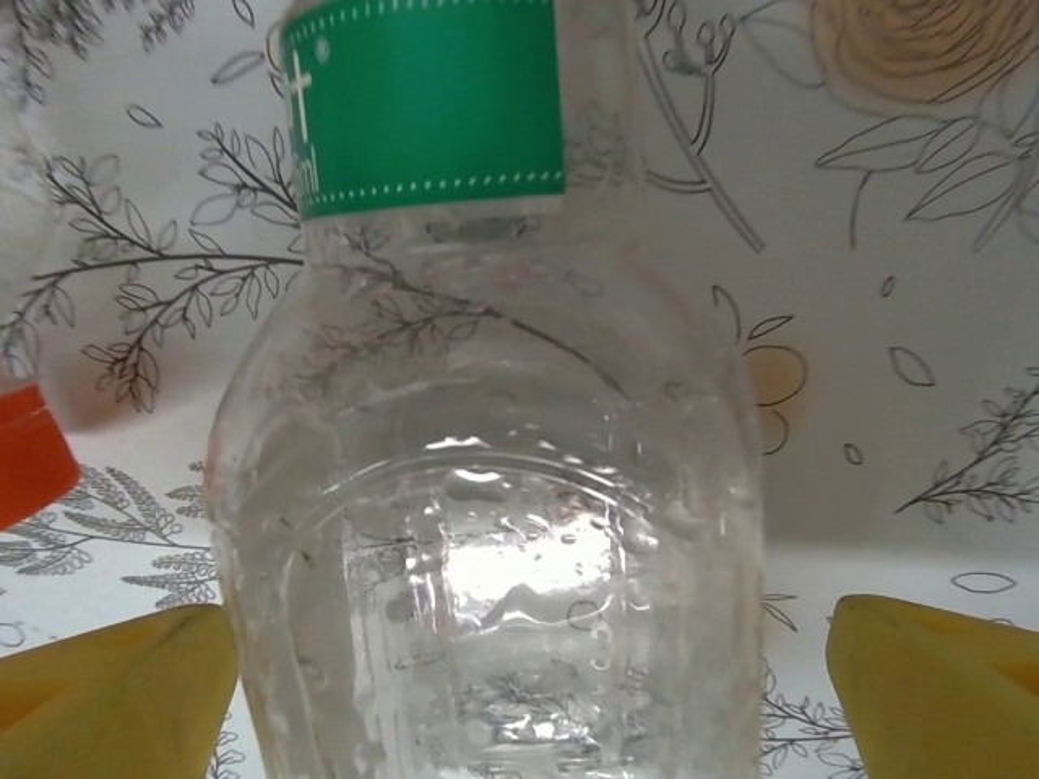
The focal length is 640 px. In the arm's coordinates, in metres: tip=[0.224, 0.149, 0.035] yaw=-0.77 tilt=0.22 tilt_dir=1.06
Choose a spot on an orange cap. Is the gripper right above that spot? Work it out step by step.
Orange cap: pixel (31, 455)
Where the gripper would land: (535, 586)
Error right in the picture ≈ -0.071 m
Error up in the picture ≈ 0.027 m
Picture right, in the arm's axes = (cos(yaw), sin(yaw)) = (cos(-0.77), sin(-0.77)) = (0.718, -0.696)
Picture up, in the arm's axes = (-sin(yaw), cos(yaw)) = (0.696, 0.718)
Move = error right · picture right + error up · picture up = -0.071 · (0.718, -0.696) + 0.027 · (0.696, 0.718) = (-0.032, 0.069) m
Goal = tip + move = (0.224, 0.149) + (-0.032, 0.069) = (0.192, 0.218) m
Distance to move = √((-0.032)² + 0.069²) = 0.076 m
Lined up (within 0.02 m)? 0.076 ≥ 0.02, so no
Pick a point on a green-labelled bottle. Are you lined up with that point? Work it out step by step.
Green-labelled bottle: pixel (471, 487)
Where the gripper would land: (535, 586)
Error right in the picture ≈ -0.010 m
Error up in the picture ≈ 0.017 m
Picture right, in the arm's axes = (cos(yaw), sin(yaw)) = (cos(-0.77), sin(-0.77)) = (0.718, -0.696)
Picture up, in the arm's axes = (-sin(yaw), cos(yaw)) = (0.696, 0.718)
Move = error right · picture right + error up · picture up = -0.010 · (0.718, -0.696) + 0.017 · (0.696, 0.718) = (0.005, 0.019) m
Goal = tip + move = (0.224, 0.149) + (0.005, 0.019) = (0.229, 0.168) m
Distance to move = √(0.005² + 0.019²) = 0.01965 m
Lined up (within 0.02 m)? 0.01965 < 0.02, so yes
